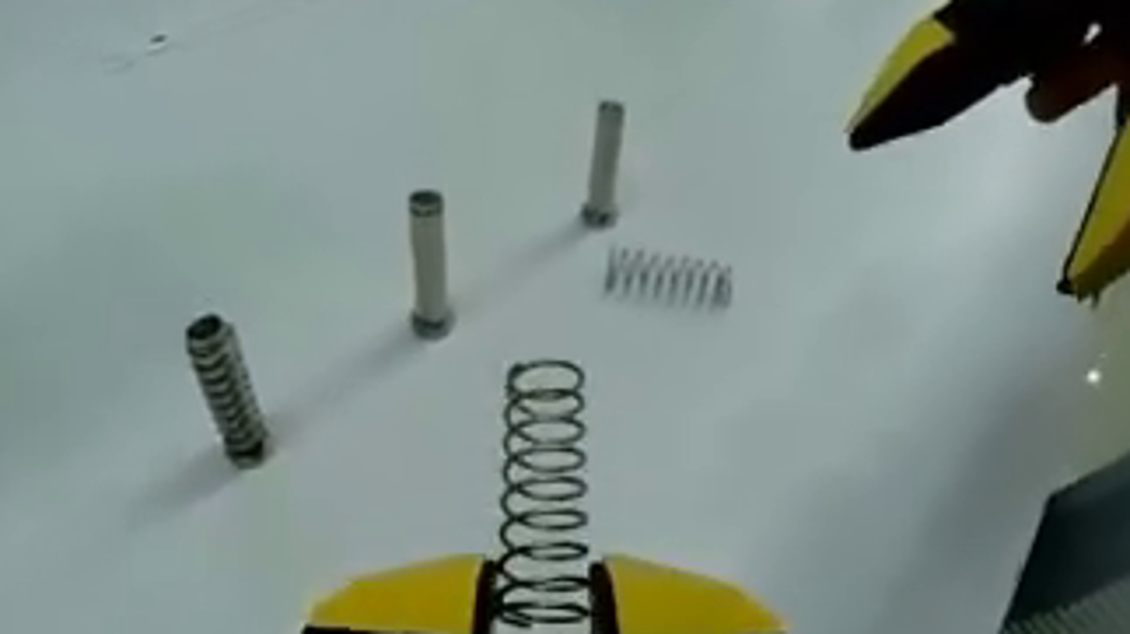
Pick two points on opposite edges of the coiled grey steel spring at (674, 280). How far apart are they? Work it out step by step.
True size ≈ 5.5 cm
Edge pixels: (605, 270), (733, 290)
Size in the image = √((733 - 605)² + (290 - 270)²) = 130 px
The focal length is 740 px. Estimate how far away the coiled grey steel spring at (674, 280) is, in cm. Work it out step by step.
Depth = focal length × true size / size in the image = 740 × 5.5 / 130 = 31.3 cm
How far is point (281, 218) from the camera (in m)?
0.33
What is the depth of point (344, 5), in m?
0.54
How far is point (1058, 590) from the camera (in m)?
0.20
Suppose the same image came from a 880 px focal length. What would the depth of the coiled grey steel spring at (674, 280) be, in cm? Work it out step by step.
Depth = focal length × true size / size in the image = 880 × 5.5 / 130 = 37.2 cm
